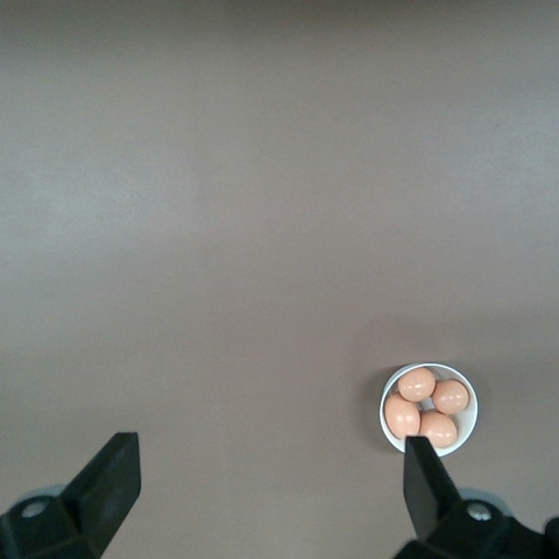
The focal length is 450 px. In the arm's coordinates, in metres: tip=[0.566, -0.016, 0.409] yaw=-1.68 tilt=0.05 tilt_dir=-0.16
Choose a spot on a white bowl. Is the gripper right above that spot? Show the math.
White bowl: at (464, 419)
Where the gripper would land: (293, 306)
Error right in the image ≈ 0.206 m
Error up in the image ≈ -0.137 m
Image right, in the arm's axes = (cos(yaw), sin(yaw)) = (cos(-1.68), sin(-1.68)) = (-0.109, -0.994)
Image up, in the arm's axes = (-sin(yaw), cos(yaw)) = (0.994, -0.109)
Move = error right × image right + error up × image up = 0.206 × (-0.109, -0.994) + (-0.137) × (0.994, -0.109) = (-0.159, -0.190) m
New position = tip + move = (0.566, -0.016) + (-0.159, -0.190) = (0.407, -0.206) m
Distance to move = √((-0.159)² + (-0.190)²) = 0.248 m
Lined up (within 0.02 m)? 0.248 ≥ 0.02, so no
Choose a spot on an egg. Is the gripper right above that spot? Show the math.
Egg: at (417, 383)
Where the gripper would land: (293, 306)
Error right in the image ≈ 0.147 m
Error up in the image ≈ -0.090 m
Image right, in the arm's axes = (cos(yaw), sin(yaw)) = (cos(-1.68), sin(-1.68)) = (-0.109, -0.994)
Image up, in the arm's axes = (-sin(yaw), cos(yaw)) = (0.994, -0.109)
Move = error right × image right + error up × image up = 0.147 × (-0.109, -0.994) + (-0.090) × (0.994, -0.109) = (-0.105, -0.136) m
New position = tip + move = (0.566, -0.016) + (-0.105, -0.136) = (0.461, -0.152) m
Distance to move = √((-0.105)² + (-0.136)²) = 0.172 m
Lined up (within 0.02 m)? 0.172 ≥ 0.02, so no
